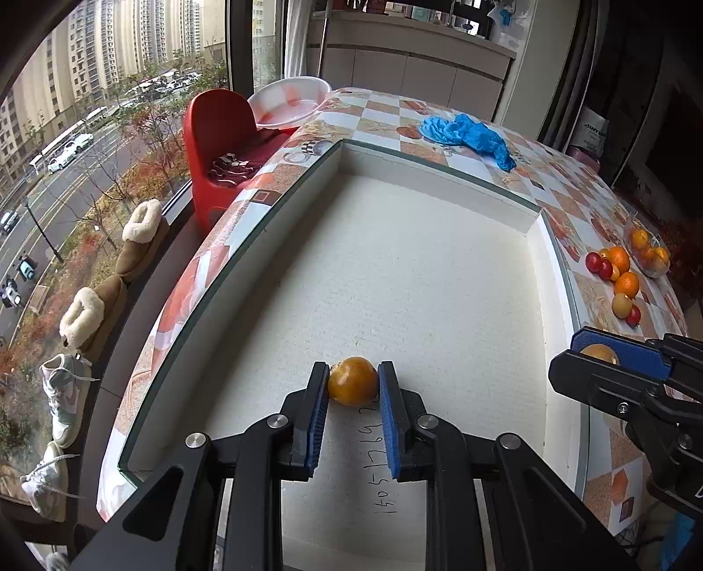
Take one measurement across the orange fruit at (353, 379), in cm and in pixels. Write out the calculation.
Real size ≈ 2.2 cm
Edges: (353, 356), (353, 406)
Size in pixels = 406 − 356 = 50 px
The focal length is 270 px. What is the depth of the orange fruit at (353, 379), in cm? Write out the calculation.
Depth = focal length × real size ÷ size in pixels = 270 × 2.2 ÷ 50 = 11.9 cm
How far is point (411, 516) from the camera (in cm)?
9.4
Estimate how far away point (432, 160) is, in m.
0.299
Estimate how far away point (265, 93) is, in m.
0.915
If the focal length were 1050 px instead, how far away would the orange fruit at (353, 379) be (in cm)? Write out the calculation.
Depth = focal length × real size ÷ size in pixels = 1050 × 2.2 ÷ 50 = 46.2 cm
